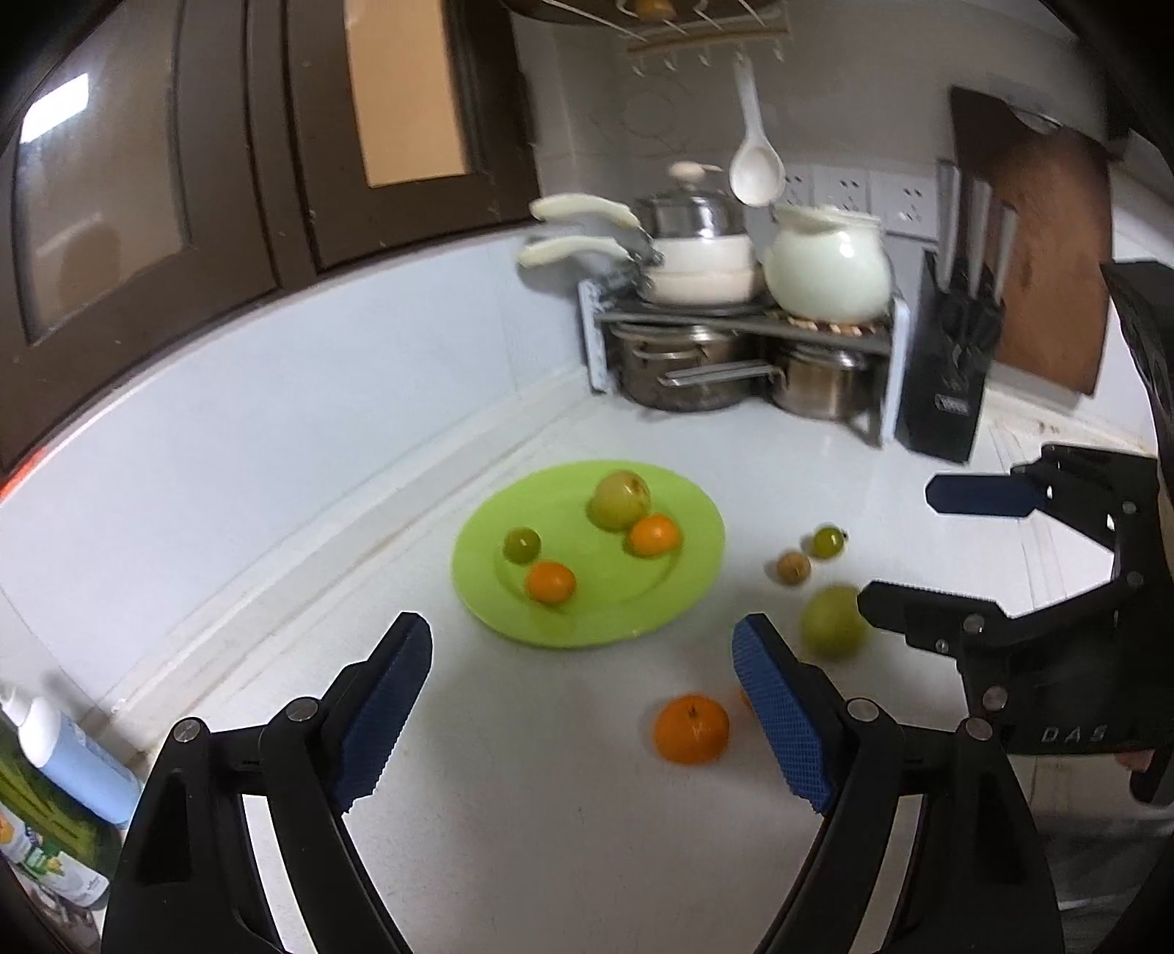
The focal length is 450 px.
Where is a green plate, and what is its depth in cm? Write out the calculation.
Position in the image: (625, 594)
Edges: (453, 580), (723, 526)
Size in the image = sqrt((723 - 453)^2 + (580 - 526)^2) = 275 px
True size: about 21.6 cm
Depth = focal length * true size / size in the image = 450 * 21.6 / 275 = 35.3 cm
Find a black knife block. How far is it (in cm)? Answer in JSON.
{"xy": [947, 365], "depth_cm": 35.0}
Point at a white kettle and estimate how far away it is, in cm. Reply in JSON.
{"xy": [825, 263], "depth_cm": 35.9}
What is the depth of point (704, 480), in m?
0.432
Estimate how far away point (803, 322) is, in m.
0.419
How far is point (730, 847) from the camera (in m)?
0.169
